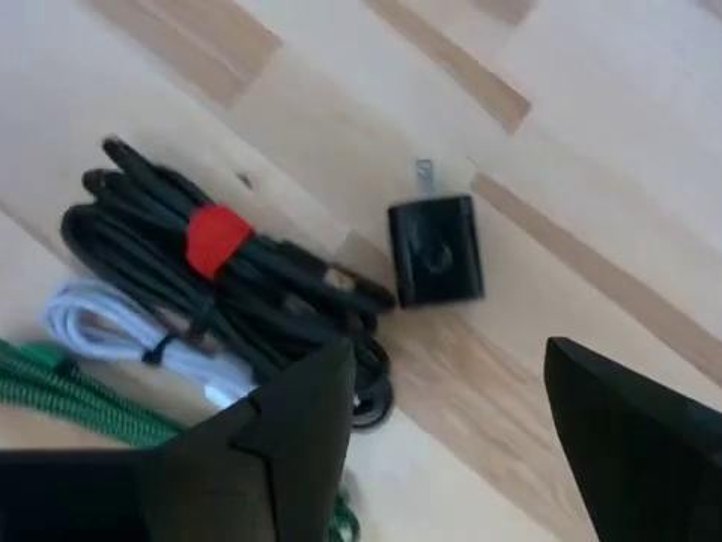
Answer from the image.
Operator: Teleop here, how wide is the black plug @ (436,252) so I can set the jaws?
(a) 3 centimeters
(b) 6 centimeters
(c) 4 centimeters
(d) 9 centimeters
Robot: (a) 3 centimeters
